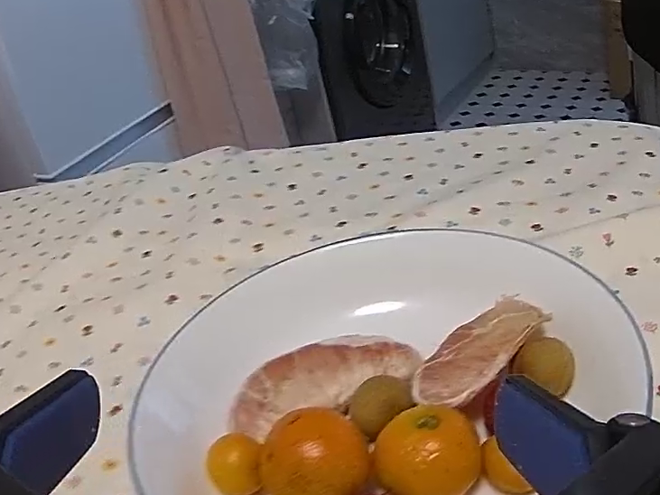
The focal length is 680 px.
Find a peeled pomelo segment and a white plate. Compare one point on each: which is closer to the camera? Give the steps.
Peeled pomelo segment: pixel (321, 374), depth ≈ 28.6 cm
White plate: pixel (407, 284), depth ≈ 32.6 cm
Compare the depths: 28.6 < 32.6
Closer to the camera: peeled pomelo segment
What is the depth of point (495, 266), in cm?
30.8
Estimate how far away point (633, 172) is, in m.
0.410
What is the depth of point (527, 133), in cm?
50.0
